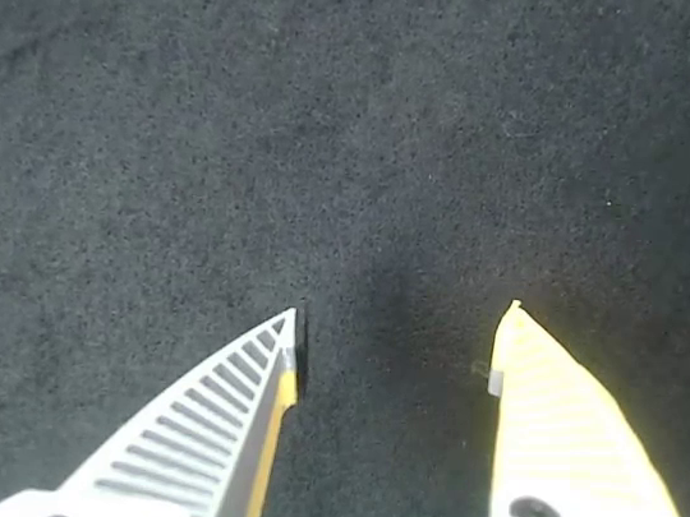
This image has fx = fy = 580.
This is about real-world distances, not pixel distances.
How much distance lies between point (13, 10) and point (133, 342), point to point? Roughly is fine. Approximately 0.09 m.
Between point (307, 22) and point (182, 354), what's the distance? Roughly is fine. Approximately 0.09 m.
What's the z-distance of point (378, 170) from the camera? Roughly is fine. Approximately 0.15 m.
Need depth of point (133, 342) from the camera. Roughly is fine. Approximately 0.16 m.
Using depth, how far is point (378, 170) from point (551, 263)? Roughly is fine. Approximately 0.05 m.
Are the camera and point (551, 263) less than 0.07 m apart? Nope.
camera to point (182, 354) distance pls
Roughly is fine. Approximately 0.16 m.
